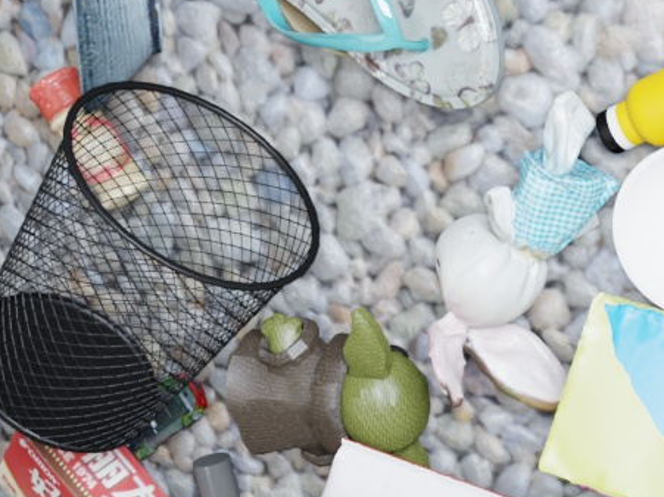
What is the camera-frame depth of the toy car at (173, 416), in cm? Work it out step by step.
Opposite edges: (203, 388), (137, 458)
Physical size parallel to the image plane ≈ 7.6 cm
Size in the image = √((203 - 137)² + (458 - 388)²) = 96 px
Focal length ≈ 1350 px
Depth = focal length · physical size / size in the image = 1350 · 7.6 / 96 = 106.9 cm
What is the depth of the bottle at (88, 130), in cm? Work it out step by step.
Opposite edges: (47, 74), (132, 201)
Physical size parallel to the image plane ≈ 11.4 cm
Size in the image = √((132 - 47)² + (201 - 74)²) = 153 px
Depth = focal length · physical size / size in the image = 1350 · 11.4 / 153 = 100.6 cm
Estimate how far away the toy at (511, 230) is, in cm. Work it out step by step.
Opposite edges: (578, 95), (497, 387)
Physical size parallel to the image plane ≈ 19.4 cm
Size in the image = √((578 - 497)² + (387 - 95)²) = 303 px
Depth = focal length · physical size / size in the image = 1350 · 19.4 / 303 = 86.4 cm
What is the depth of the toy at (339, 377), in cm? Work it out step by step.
Opposite edges: (224, 390), (429, 390)
Physical size parallel to the image plane ≈ 14.5 cm
Size in the image = 429 - 224 = 205 px
Depth = focal length · physical size / size in the image = 1350 · 14.5 / 205 = 95.5 cm
